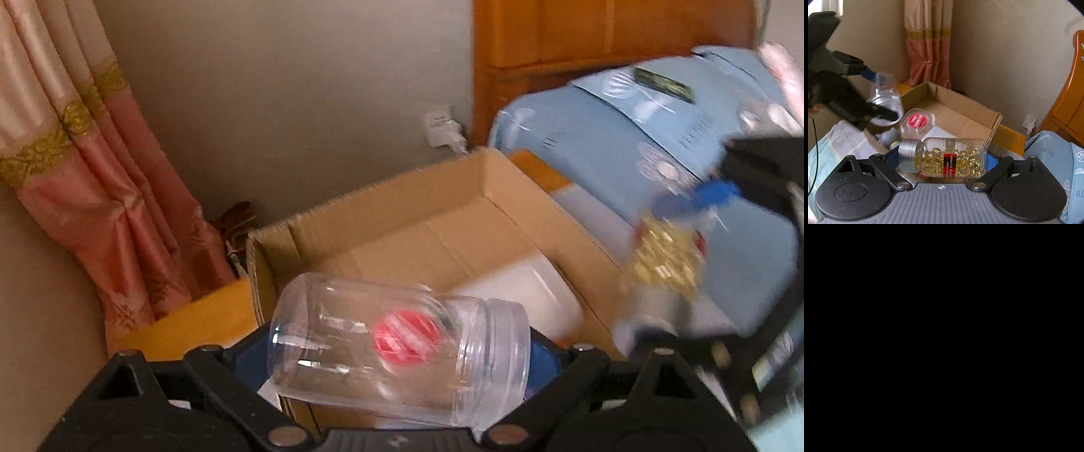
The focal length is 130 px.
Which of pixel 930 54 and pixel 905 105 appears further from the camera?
pixel 930 54

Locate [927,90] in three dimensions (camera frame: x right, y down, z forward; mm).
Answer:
(-48, -90, 415)

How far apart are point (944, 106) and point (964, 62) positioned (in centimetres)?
59.0

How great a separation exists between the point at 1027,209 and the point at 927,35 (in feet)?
2.186

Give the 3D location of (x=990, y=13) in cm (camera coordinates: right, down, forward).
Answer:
(28.9, -62.7, 53.4)

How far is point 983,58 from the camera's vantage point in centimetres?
75.1

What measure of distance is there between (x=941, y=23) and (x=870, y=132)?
614 mm

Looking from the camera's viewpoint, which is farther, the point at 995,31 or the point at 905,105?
the point at 995,31

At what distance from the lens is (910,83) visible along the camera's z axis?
71.3 centimetres

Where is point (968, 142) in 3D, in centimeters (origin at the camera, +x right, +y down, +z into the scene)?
(2.3, 2.1, 10.9)

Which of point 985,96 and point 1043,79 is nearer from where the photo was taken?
point 1043,79

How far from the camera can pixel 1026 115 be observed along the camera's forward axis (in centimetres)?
77.2

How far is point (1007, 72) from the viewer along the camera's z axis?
70.6 cm

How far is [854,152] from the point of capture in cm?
27.8

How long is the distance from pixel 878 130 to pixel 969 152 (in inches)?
11.06

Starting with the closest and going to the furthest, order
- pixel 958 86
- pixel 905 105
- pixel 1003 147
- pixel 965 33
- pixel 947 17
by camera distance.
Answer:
pixel 1003 147, pixel 905 105, pixel 947 17, pixel 965 33, pixel 958 86

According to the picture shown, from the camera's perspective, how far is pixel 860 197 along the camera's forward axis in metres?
0.042

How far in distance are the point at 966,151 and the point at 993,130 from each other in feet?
0.658

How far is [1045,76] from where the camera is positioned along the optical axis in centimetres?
54.9

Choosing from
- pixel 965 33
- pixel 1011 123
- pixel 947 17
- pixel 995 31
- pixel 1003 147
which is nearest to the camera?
pixel 1003 147

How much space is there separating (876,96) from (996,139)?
324mm

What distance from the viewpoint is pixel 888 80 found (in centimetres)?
19.8

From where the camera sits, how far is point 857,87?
1.790 feet
